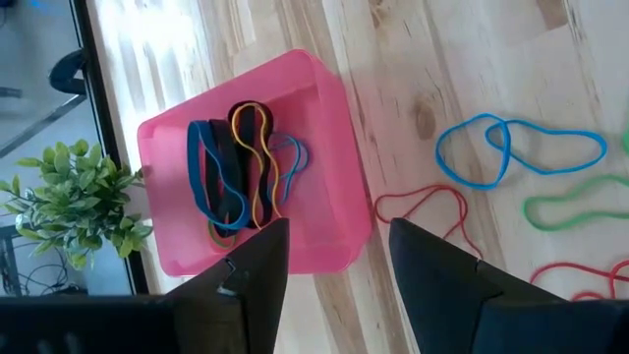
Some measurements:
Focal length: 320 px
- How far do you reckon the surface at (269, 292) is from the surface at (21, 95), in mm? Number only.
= 3668
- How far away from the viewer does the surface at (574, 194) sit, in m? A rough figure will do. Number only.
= 0.23
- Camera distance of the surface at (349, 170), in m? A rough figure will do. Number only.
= 0.29
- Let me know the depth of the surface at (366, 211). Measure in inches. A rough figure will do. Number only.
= 12
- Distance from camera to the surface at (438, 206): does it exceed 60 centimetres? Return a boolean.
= False
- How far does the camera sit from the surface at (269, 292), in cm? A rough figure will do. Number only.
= 8
